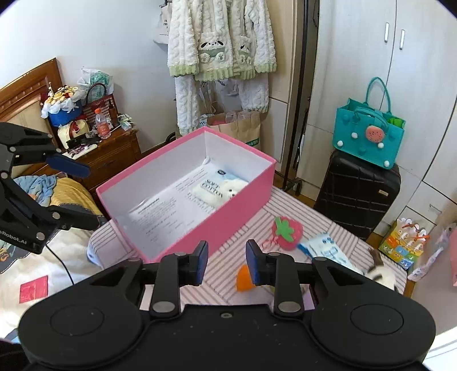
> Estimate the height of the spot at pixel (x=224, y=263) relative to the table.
0.000 metres
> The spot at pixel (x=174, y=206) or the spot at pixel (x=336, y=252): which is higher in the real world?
the spot at pixel (x=336, y=252)
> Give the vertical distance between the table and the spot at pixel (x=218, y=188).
0.020 metres
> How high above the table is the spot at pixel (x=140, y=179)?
0.065 metres
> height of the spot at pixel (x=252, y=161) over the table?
0.079 metres
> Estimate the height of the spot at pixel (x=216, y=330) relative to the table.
0.272 metres
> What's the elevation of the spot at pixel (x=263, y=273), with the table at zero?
0.227 metres
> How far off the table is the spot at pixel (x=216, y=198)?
0.018 metres
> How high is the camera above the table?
0.333 metres
